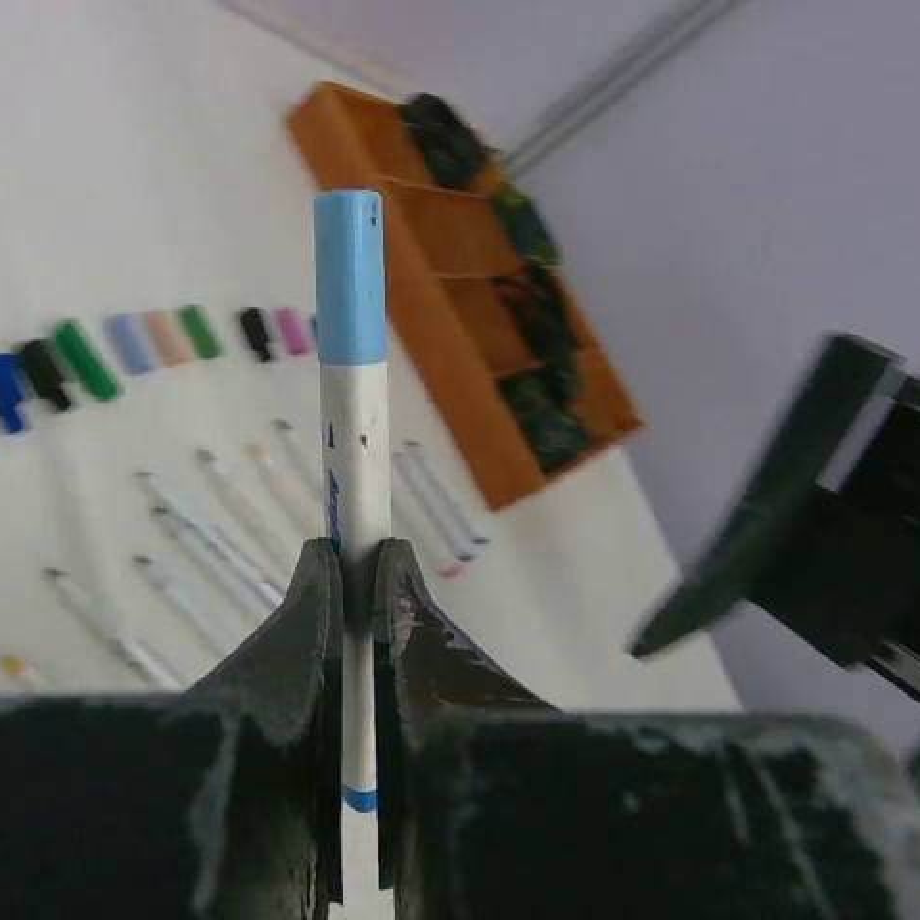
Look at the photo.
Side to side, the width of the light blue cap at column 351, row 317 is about 0.5 inches.
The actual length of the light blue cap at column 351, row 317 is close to 1.2 inches.
